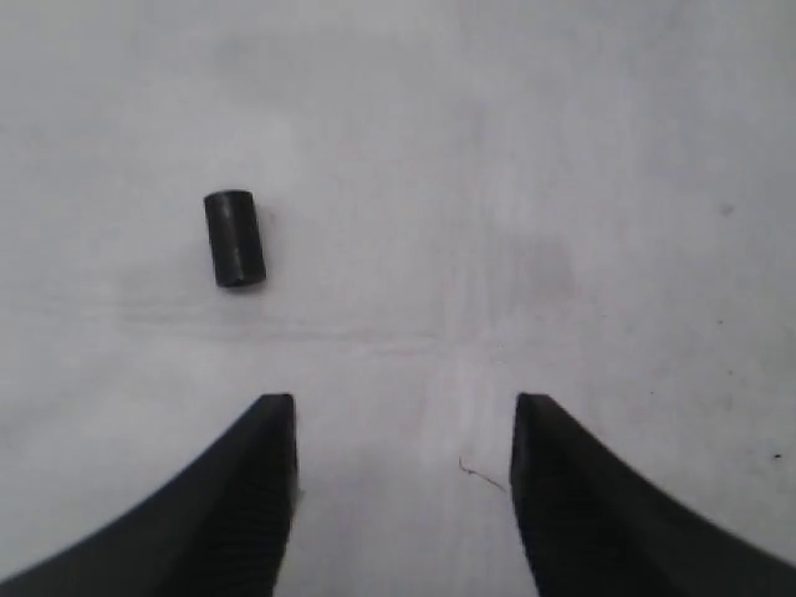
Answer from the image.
depth of the small cylinder
In millimeters, please.

The depth is 226 millimetres.

I'm curious how wide the small cylinder is. In millimeters, please.

I'd estimate 18 millimetres.

Determine the length of the small cylinder. In millimeters, please.

It's 36 millimetres long.

